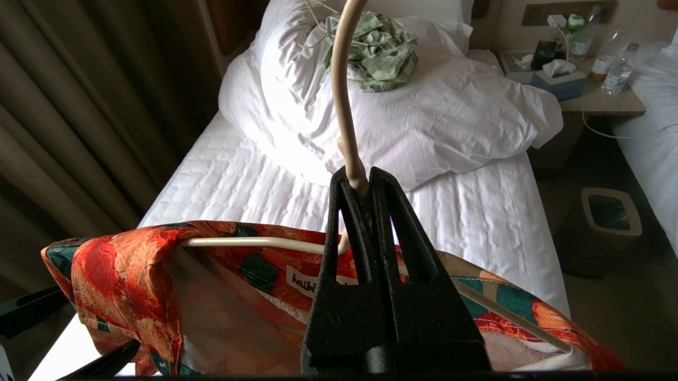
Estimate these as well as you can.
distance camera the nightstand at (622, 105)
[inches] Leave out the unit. 51.1
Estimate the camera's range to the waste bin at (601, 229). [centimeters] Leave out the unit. 116.4
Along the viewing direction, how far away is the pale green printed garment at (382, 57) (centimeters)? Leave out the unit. 88.2
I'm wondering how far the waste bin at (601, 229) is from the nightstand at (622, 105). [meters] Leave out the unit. 0.518
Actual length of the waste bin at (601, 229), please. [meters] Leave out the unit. 0.366
